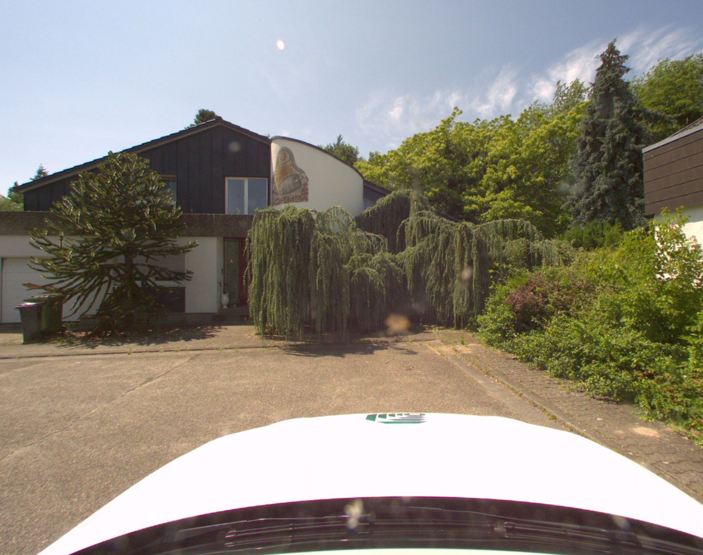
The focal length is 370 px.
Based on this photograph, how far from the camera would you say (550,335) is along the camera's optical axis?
18.7ft

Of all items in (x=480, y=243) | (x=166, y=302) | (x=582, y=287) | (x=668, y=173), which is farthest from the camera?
(x=166, y=302)

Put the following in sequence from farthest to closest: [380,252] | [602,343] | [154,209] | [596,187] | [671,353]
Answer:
[596,187]
[154,209]
[380,252]
[602,343]
[671,353]

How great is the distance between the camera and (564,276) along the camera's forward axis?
7.25 m

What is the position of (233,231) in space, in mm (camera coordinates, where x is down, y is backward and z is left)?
(-1548, -12802, 3865)

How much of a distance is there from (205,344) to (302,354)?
2838mm

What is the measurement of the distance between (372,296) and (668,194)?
6900 millimetres

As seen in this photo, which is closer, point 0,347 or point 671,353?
point 671,353

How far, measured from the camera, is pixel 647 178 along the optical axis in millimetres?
7264

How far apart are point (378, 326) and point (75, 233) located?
848 cm

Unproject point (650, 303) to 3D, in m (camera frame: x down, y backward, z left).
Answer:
(0.35, -4.61, -4.13)

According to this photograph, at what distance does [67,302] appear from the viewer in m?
10.5

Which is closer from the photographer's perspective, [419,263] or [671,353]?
[671,353]

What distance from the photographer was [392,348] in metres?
7.89

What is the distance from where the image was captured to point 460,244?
975cm

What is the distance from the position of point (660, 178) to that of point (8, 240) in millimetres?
18050

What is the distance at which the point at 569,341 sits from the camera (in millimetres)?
4953

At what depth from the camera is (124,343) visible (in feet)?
32.6

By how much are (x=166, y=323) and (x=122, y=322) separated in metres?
2.68

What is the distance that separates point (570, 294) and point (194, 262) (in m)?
11.3

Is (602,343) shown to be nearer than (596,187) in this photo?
Yes

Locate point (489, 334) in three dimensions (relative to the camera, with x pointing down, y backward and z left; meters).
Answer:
(1.25, -7.78, -3.07)

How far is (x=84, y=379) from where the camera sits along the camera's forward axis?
6496 mm
